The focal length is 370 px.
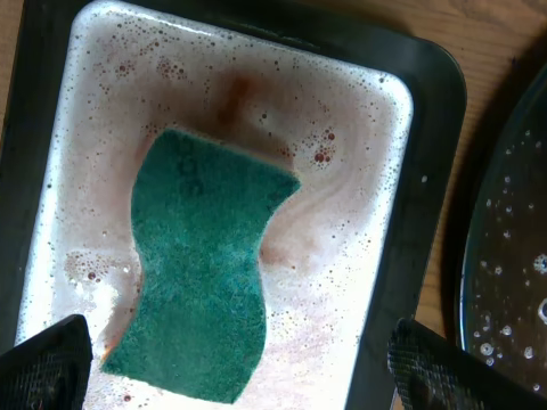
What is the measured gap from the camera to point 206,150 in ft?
0.57

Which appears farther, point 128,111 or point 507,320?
point 507,320

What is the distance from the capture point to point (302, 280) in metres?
0.20

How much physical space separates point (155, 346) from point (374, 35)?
189mm

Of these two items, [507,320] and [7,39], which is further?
[507,320]

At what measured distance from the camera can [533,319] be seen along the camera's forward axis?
0.23 meters

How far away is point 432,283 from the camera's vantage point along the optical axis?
0.729ft

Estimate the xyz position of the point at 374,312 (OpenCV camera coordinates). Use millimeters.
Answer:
(55, 60, 211)

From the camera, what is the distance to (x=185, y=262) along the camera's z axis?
17.4 cm

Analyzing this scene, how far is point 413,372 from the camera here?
88 mm

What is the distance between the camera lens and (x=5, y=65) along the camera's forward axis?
0.16 m

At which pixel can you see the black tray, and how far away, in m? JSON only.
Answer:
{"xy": [546, 229], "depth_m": 0.232}

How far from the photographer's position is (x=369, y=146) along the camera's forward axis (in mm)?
199

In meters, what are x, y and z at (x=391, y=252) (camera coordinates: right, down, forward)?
(0.064, 0.026, 0.209)

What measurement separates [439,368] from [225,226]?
0.380 ft

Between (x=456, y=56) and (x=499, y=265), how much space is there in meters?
0.12

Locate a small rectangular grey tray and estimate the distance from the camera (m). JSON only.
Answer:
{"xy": [34, 137], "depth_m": 0.164}

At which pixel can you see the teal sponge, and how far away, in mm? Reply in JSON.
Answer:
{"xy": [205, 268], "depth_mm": 177}

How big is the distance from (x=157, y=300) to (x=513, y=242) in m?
0.20
